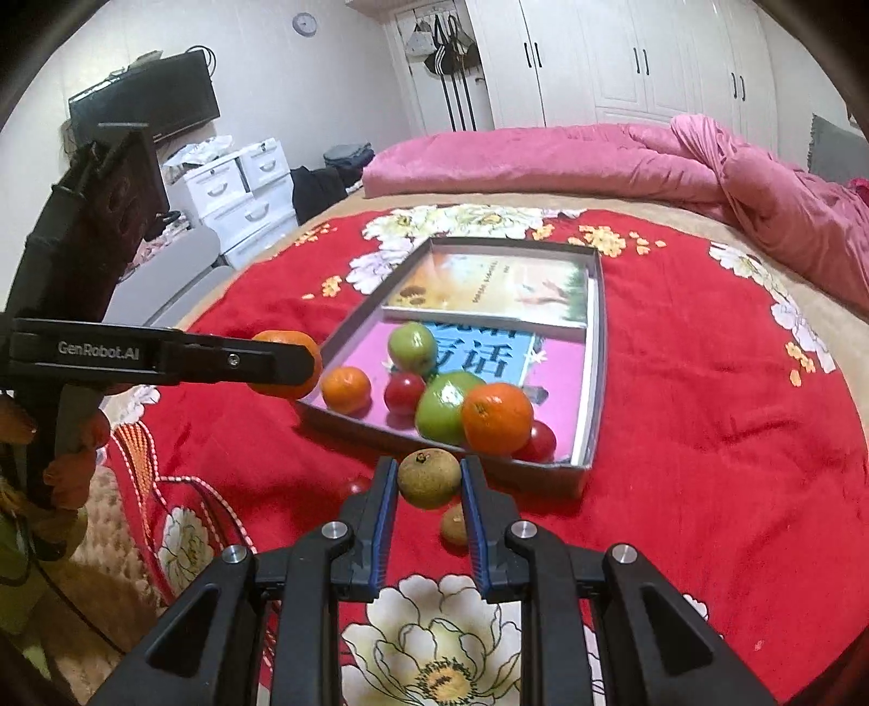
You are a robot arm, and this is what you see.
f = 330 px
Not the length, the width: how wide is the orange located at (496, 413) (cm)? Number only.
3.8

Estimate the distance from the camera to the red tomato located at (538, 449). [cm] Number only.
18.5

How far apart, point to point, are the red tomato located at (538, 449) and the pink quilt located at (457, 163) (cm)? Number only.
75.7

